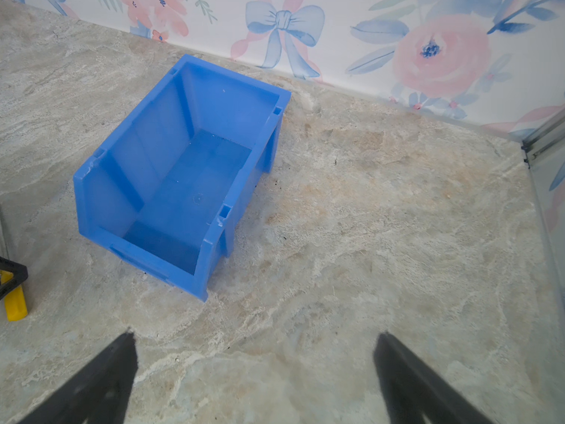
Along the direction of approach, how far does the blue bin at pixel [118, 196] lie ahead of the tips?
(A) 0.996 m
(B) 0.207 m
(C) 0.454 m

(B) 0.207 m

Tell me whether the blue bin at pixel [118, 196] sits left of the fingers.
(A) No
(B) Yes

(B) Yes

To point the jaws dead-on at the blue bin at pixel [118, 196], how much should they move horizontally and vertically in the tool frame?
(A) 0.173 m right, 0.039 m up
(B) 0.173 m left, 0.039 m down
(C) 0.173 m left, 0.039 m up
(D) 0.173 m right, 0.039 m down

(B) 0.173 m left, 0.039 m down

